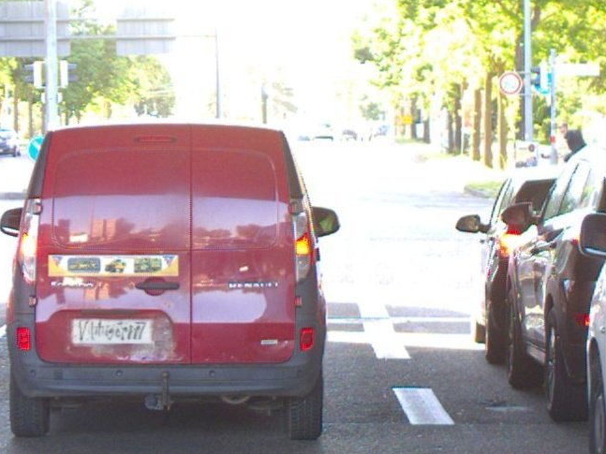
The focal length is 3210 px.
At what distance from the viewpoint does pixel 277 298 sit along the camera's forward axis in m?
17.5

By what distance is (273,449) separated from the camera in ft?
58.3

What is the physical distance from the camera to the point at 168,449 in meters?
17.6

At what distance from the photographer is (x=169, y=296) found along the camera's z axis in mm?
17398

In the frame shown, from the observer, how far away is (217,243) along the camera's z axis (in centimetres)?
1739

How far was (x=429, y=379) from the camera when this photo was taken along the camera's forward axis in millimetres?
23025

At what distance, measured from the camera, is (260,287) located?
1739 cm

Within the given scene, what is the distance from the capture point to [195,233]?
17366 mm

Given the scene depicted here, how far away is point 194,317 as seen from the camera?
17348 mm

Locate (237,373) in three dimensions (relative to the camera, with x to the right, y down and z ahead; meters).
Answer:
(-0.35, 0.78, 17.35)
